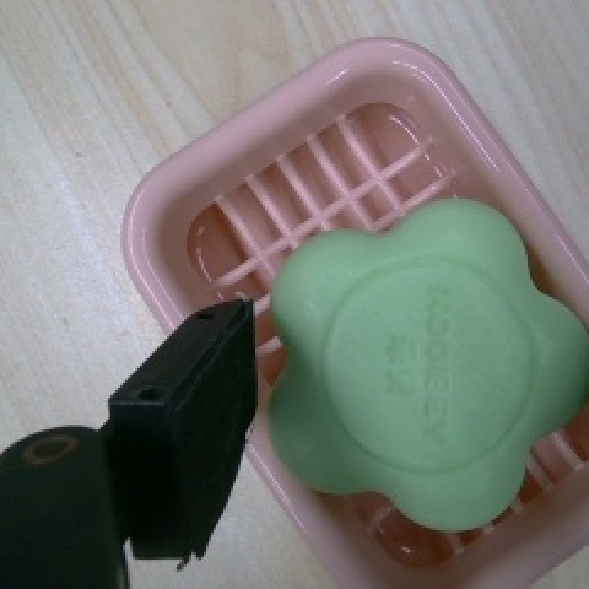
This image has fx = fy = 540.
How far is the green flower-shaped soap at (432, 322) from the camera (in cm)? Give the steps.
True span ~ 6.1 cm
Opposite edges: (428, 526), (435, 202)
Span in pixels = sqrt((435 - 428)**2 + (526 - 202)**2) = 324 px
Distance from the camera = focal length * true span / span in pixels = 540 * 6.1 / 324 = 10.2 cm
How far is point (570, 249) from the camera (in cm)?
11.8
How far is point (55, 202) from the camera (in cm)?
14.9
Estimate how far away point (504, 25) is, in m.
0.152
